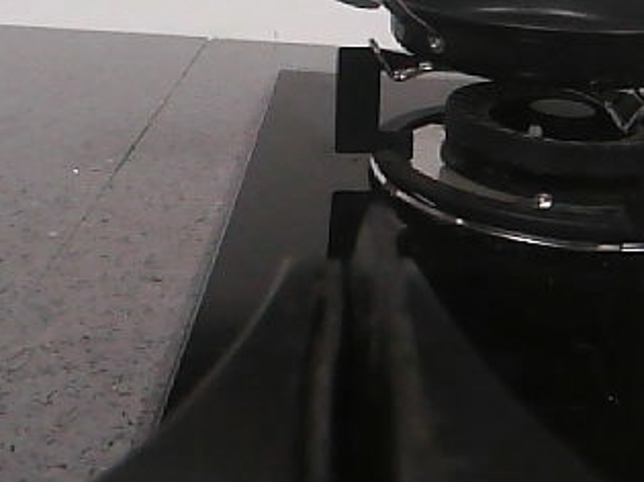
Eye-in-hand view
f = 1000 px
Query: which one is more distant the spot at [375, 476] or the spot at [604, 58]
Reply in plain English.
Result: The spot at [604, 58] sits farther back.
Query: which one is more distant the spot at [622, 423] or the spot at [612, 180]
Reply in plain English.
Result: The spot at [612, 180] sits farther back.
Query: which one is more distant the spot at [221, 3] or the spot at [434, 256]
Reply in plain English.
Result: The spot at [221, 3] sits farther back.
Query: Estimate, in the real 3D scene, the distance from the spot at [612, 180] to the spot at [604, 58]. Give it in m. Reply in plain English.
Result: Close to 0.065 m.
Query: How far off is the spot at [414, 476] from whoever took this picture in m? Reply in plain English.
Result: Looks like 0.079 m.
